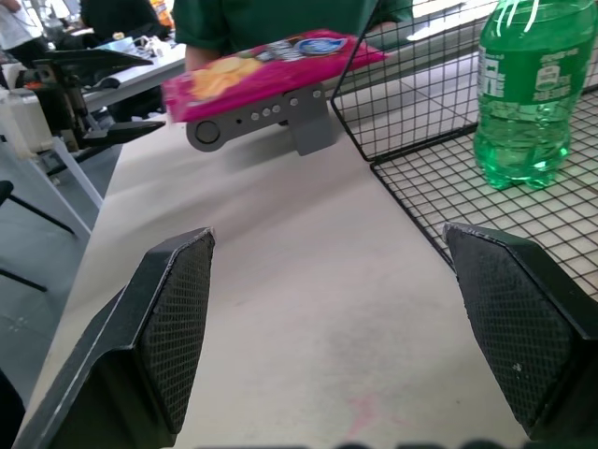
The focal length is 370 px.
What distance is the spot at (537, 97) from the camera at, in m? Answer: about 0.220m
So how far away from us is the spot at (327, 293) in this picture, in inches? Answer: about 9.2in
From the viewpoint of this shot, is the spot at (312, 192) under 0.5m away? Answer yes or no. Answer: yes
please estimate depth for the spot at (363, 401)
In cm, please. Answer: about 17.5cm
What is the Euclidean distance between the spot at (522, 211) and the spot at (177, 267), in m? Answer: about 0.251m
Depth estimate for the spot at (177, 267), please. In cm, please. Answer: about 7.4cm
